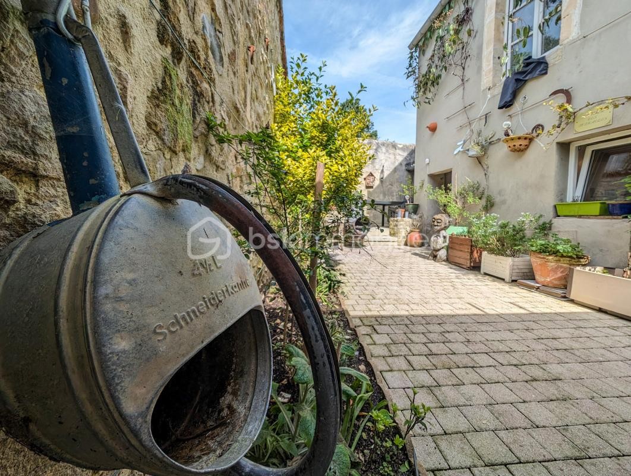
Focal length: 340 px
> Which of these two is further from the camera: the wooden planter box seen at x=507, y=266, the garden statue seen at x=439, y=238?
the garden statue
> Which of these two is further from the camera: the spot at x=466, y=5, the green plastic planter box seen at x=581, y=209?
the spot at x=466, y=5
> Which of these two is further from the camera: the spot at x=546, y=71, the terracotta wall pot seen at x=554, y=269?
the spot at x=546, y=71
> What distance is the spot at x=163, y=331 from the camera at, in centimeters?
about 63.0 centimeters
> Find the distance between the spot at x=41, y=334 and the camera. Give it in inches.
about 24.3 inches
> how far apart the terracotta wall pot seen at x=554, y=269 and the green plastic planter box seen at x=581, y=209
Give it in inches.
about 22.6 inches
